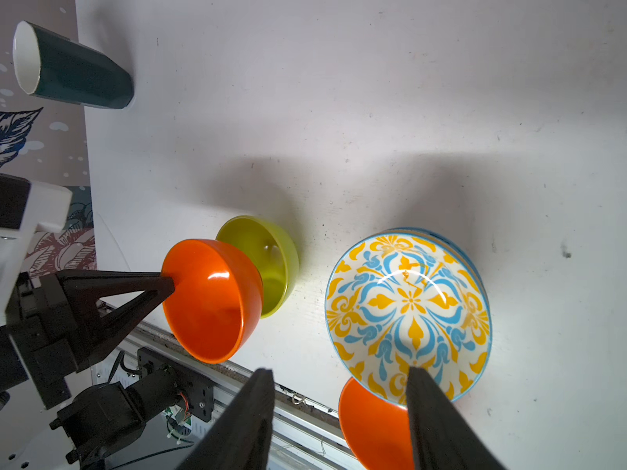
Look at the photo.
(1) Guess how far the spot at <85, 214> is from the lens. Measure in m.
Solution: Around 0.630 m.
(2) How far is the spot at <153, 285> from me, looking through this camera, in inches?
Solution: Its depth is about 10.0 in.
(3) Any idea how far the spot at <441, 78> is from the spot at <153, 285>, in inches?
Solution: They're about 12.5 in apart.
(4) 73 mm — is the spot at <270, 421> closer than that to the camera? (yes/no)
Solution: no
